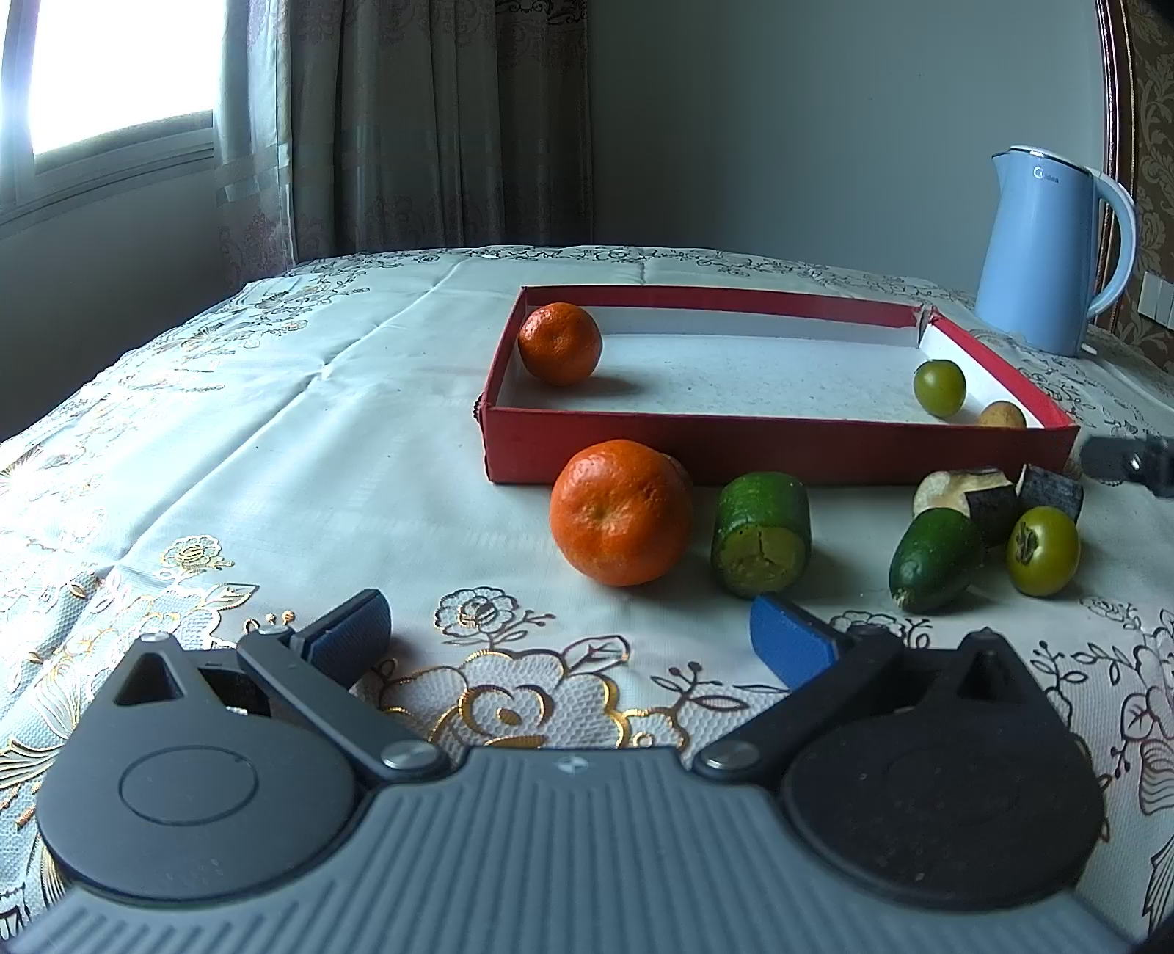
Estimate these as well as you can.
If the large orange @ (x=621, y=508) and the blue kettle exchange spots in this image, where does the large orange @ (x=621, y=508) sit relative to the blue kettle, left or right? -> right
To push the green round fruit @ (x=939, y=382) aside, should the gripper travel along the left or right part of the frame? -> right
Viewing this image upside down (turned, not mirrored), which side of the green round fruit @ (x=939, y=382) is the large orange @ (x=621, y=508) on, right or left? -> right
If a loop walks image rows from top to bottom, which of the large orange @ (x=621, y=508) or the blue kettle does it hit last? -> the large orange
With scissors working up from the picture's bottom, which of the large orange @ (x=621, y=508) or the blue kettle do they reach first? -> the large orange
